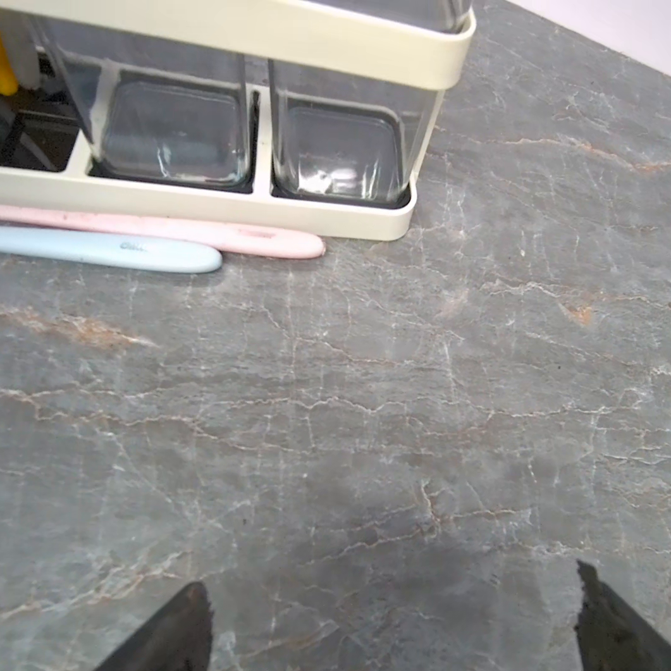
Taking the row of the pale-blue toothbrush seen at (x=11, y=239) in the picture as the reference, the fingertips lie below it.
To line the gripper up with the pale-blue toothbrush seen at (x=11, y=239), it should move 16.1cm left and 5.4cm up.
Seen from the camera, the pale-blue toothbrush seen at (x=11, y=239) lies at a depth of 17.8cm.
